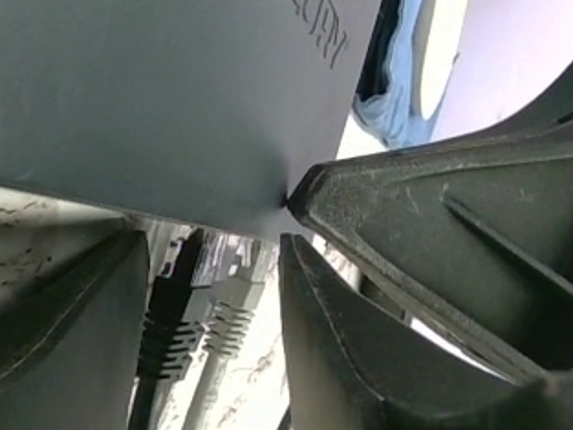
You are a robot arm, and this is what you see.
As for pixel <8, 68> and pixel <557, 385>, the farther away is pixel <8, 68>.
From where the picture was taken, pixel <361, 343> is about 9.0 cm away.
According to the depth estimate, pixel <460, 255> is 17.6 cm from the camera.
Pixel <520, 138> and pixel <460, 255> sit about 3.5 cm from each other.
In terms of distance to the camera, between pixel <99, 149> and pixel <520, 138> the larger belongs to pixel <520, 138>.
